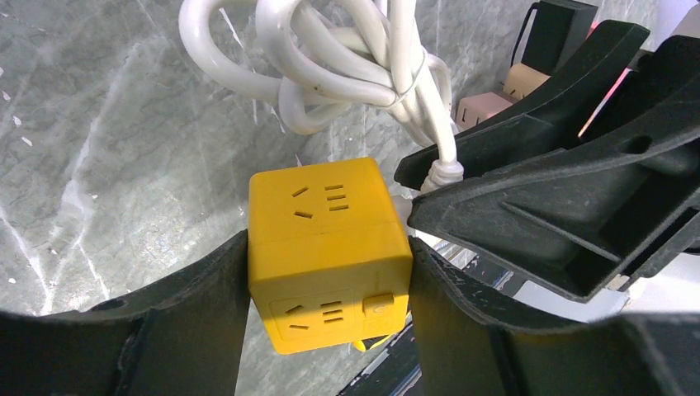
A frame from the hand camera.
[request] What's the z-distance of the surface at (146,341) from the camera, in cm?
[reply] 6.6cm.
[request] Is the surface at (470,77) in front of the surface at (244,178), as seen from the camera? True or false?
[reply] False.
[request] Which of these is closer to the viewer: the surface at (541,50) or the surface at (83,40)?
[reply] The surface at (83,40).
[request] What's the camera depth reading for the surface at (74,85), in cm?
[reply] 16.2cm.
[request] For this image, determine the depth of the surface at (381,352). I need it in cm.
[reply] 34.6cm.
